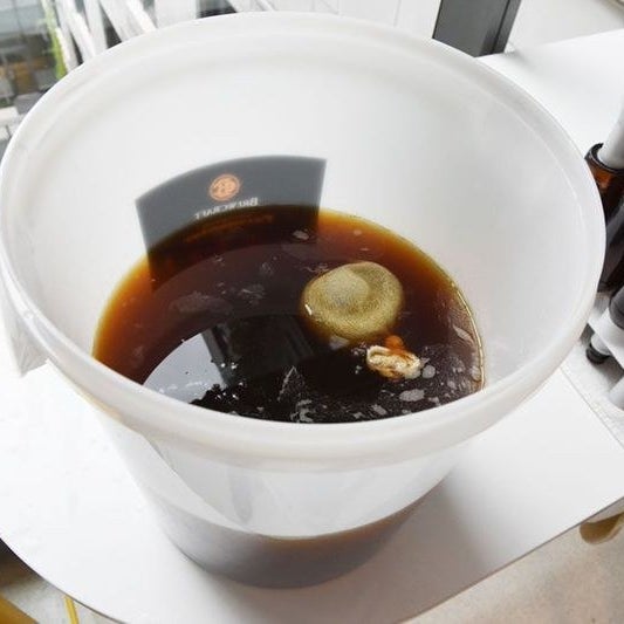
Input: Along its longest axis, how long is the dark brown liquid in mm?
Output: 260 mm
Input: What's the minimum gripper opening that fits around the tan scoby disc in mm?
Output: 73 mm
